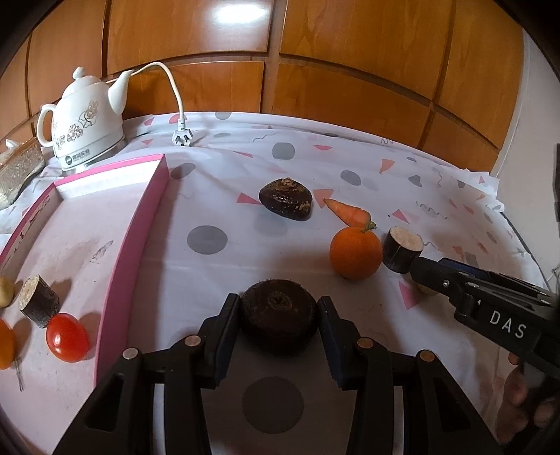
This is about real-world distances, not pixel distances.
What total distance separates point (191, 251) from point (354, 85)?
43.6 centimetres

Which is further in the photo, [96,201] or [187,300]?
[96,201]

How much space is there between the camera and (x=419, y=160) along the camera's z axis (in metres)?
0.395

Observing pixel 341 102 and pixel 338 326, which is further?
pixel 341 102

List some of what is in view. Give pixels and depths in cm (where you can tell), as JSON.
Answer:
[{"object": "patterned box", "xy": [19, 168]}, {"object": "pink tray", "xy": [134, 224], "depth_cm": 12.1}, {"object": "cane stub", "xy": [38, 305]}, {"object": "dark round water chestnut", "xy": [279, 316]}, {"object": "orange fruit", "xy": [5, 344]}, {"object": "tomato", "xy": [67, 337]}]

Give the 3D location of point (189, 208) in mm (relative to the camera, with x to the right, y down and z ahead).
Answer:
(-79, -32, 180)

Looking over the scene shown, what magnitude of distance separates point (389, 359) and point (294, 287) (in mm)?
65

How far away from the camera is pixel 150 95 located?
0.314m

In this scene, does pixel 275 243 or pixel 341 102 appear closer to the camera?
pixel 275 243

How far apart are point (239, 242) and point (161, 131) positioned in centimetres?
34.3

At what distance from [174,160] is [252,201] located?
0.418ft

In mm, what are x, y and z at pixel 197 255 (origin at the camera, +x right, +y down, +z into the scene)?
(-57, 8, 145)

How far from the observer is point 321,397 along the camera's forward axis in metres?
0.090

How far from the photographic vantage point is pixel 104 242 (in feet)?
0.451

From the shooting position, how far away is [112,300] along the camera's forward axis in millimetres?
82

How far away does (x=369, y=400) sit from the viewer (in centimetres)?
4.7

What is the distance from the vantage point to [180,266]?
0.136 m

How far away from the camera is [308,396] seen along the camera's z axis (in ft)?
0.295
